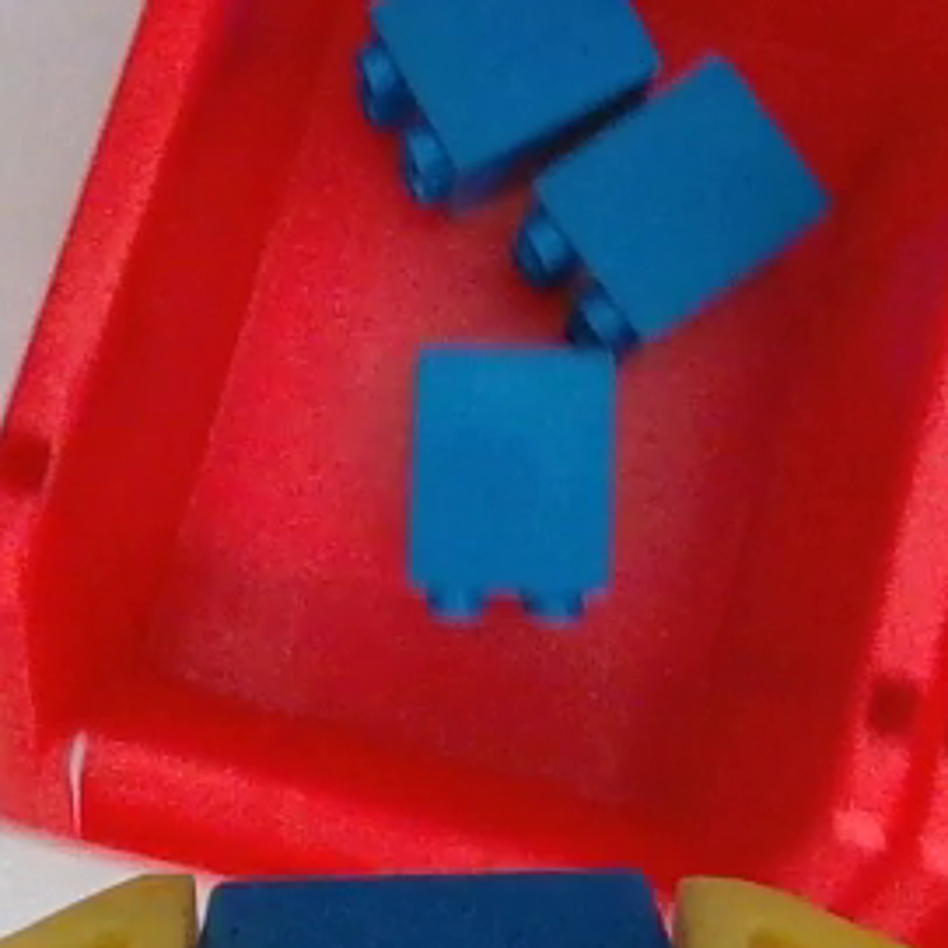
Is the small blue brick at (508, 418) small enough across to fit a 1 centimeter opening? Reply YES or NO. NO
